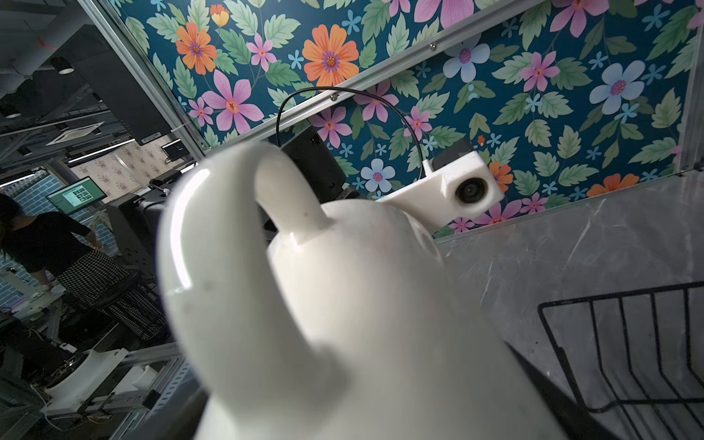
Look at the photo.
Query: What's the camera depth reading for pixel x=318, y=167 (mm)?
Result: roughly 225 millimeters
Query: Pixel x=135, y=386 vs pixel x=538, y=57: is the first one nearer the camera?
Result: no
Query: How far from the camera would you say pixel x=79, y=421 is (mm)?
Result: roughly 657 millimeters
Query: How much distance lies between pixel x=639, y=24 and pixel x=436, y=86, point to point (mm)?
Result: roughly 350 millimeters
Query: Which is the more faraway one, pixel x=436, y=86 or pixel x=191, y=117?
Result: pixel x=191, y=117
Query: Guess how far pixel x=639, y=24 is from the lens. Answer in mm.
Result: roughly 432 millimeters
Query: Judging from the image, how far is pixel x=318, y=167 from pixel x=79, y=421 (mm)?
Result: roughly 1010 millimeters
